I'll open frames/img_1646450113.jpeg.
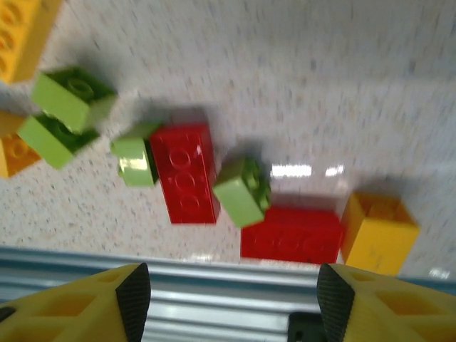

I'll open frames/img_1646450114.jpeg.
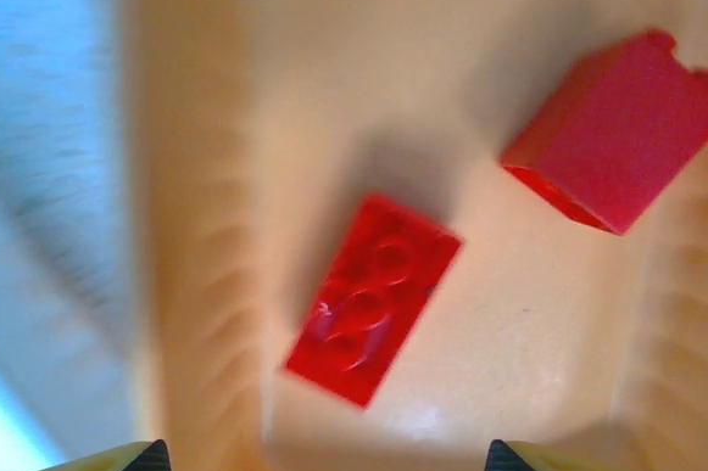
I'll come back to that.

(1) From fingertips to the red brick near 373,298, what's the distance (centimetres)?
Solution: The gap is 6.4 cm.
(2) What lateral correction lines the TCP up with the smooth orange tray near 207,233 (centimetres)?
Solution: 3.5 cm left, more or less.
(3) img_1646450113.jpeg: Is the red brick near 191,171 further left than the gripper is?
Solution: Yes
